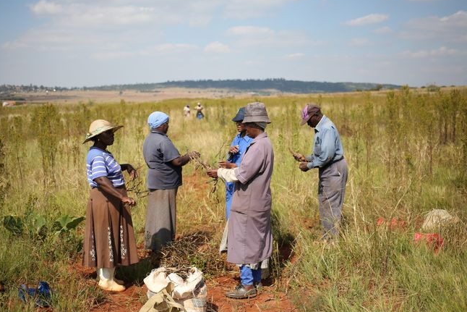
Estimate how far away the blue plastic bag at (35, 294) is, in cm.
364.5
